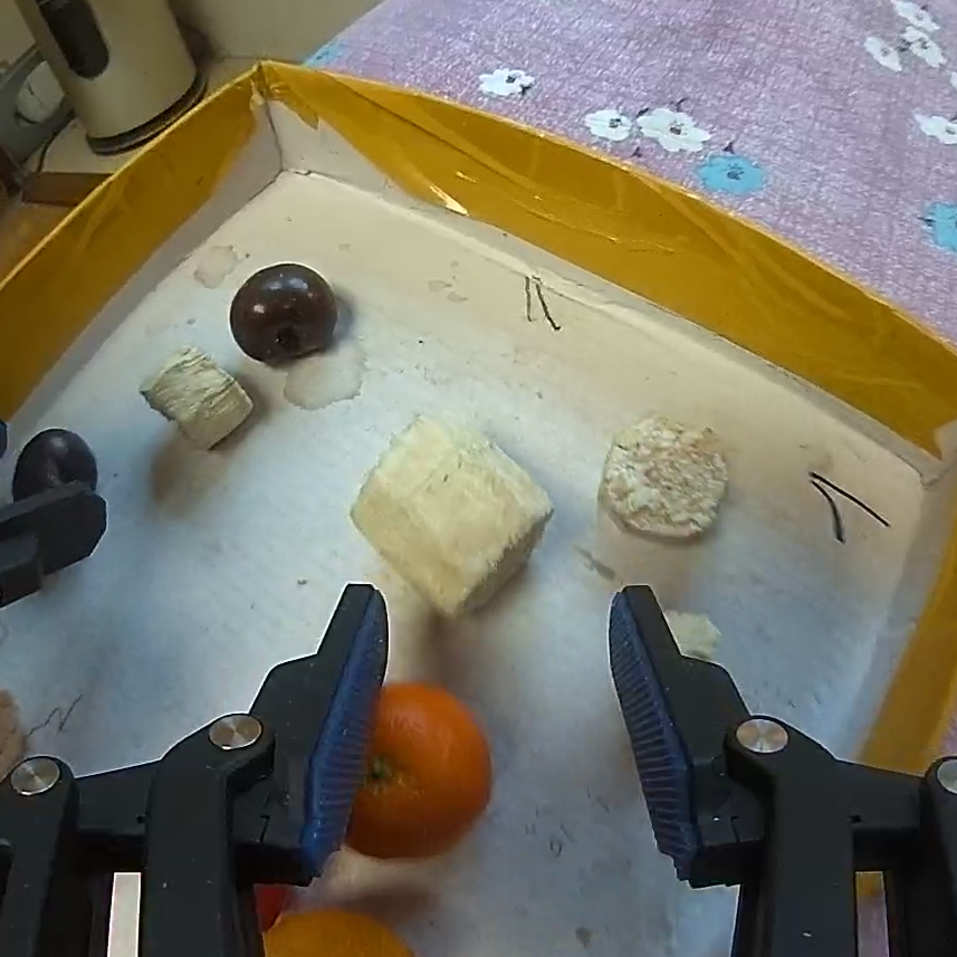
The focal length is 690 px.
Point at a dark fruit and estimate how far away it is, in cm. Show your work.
Location: (281, 313)
Edges: (267, 266), (298, 358)
Size in pixels = sqrt((298 - 267)**2 + (358 - 266)**2) = 97 px
Actual size ~ 2.5 cm
Depth = focal length * actual size / size in pixels = 690 * 2.5 / 97 = 17.8 cm
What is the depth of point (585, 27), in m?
0.259
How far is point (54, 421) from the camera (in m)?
0.173
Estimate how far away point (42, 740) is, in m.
0.132
